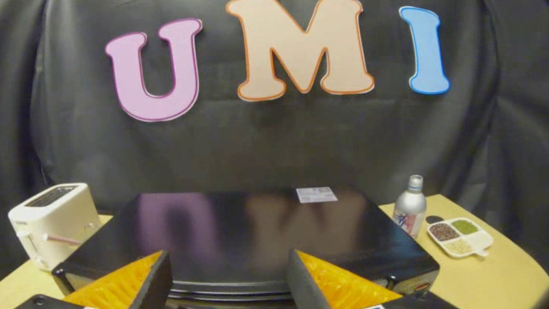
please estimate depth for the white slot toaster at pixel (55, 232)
30 cm
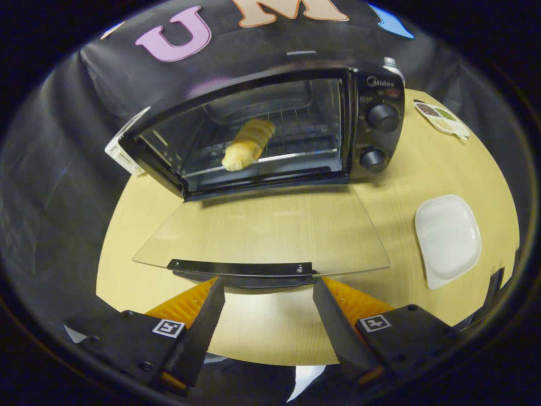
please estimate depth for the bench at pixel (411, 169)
27 cm
